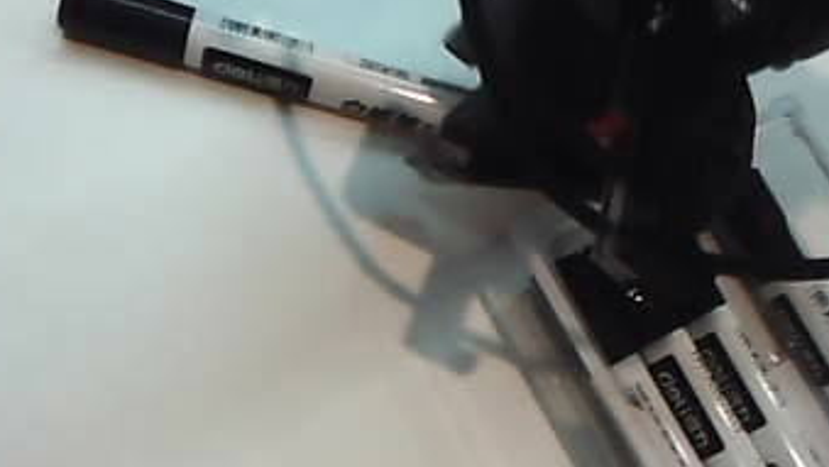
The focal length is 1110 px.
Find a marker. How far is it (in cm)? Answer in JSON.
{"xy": [111, 11], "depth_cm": 27.4}
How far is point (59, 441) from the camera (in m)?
0.247
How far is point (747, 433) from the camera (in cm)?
28.8
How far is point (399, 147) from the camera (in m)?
0.300
